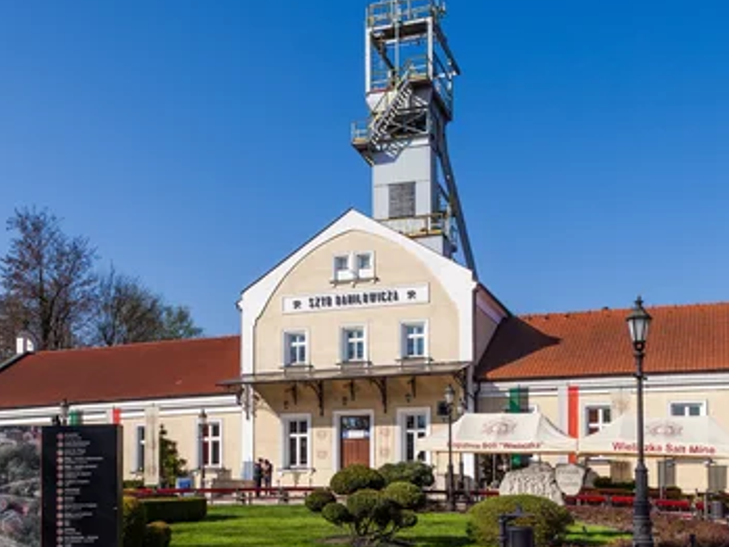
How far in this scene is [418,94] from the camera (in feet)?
150

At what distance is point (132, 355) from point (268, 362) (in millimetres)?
9732

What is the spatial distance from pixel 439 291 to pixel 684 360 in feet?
28.9

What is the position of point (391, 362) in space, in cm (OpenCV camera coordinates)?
(99, 320, 3519)

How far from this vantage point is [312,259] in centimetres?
3713

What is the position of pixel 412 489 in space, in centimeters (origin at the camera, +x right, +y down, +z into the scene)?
(86, 386, 1741)

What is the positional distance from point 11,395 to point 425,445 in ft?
72.5

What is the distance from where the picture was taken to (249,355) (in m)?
37.4

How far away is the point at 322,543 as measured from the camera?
17.6 m

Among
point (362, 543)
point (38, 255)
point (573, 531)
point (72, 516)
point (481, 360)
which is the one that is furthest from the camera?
point (38, 255)

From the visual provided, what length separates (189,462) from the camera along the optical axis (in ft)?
126

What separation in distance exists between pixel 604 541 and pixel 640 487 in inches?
115

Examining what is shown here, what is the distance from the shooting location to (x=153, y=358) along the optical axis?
142 feet

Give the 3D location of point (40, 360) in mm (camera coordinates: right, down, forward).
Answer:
(-15051, 4051, 46592)

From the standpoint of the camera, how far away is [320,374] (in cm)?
3525

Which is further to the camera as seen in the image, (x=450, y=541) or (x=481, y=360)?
(x=481, y=360)

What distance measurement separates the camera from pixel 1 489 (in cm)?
1233

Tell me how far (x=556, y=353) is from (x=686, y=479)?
6.33m

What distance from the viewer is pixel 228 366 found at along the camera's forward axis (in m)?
40.3

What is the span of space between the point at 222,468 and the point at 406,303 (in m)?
9.65

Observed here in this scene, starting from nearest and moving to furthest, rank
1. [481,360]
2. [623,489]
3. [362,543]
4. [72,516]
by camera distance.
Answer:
[72,516], [362,543], [623,489], [481,360]

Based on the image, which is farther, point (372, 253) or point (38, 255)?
point (38, 255)

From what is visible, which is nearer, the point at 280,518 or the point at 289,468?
the point at 280,518
